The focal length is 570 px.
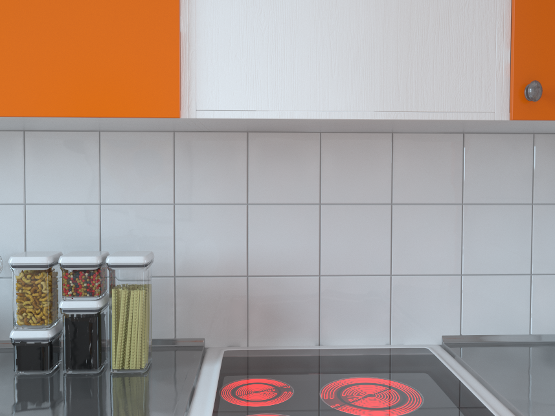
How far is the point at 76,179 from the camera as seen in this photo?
4.77ft

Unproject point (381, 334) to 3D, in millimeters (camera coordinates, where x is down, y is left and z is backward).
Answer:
(332, -271, -1507)

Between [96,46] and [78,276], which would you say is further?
[78,276]

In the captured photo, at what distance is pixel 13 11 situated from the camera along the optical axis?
107cm

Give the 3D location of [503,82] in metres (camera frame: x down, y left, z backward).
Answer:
(-0.25, -0.45, -1.13)

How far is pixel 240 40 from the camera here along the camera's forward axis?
3.63 ft

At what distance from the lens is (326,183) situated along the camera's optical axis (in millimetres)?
1477

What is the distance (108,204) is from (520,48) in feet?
3.33

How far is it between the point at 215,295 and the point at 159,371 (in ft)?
0.85

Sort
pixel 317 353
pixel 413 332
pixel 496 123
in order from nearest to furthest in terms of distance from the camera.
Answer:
1. pixel 496 123
2. pixel 317 353
3. pixel 413 332

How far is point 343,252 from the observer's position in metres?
1.49

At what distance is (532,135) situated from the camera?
1.49 meters

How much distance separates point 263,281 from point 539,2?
0.89 meters

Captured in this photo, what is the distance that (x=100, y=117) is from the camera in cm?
110

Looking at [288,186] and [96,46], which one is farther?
[288,186]

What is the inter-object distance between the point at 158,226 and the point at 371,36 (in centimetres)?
71

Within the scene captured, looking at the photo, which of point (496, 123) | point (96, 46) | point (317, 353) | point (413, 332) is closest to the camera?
point (96, 46)

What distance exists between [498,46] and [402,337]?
0.77m

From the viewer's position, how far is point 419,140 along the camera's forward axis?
1.48 m

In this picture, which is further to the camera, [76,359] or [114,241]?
[114,241]

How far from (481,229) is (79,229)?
1.04 metres

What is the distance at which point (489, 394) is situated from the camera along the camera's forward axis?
1168mm

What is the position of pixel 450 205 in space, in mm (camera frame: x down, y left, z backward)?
(-7, -452, -1495)
